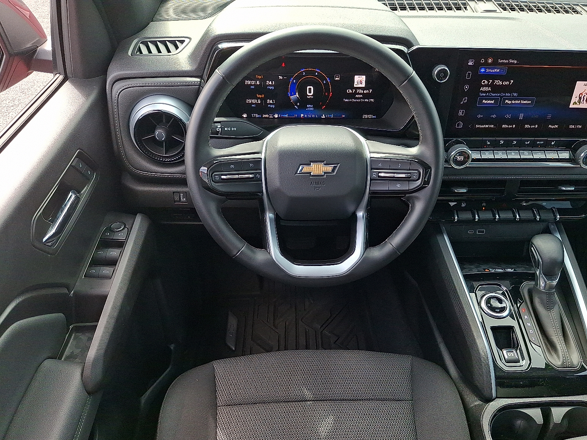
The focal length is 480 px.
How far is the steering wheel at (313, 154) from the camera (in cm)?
70.3
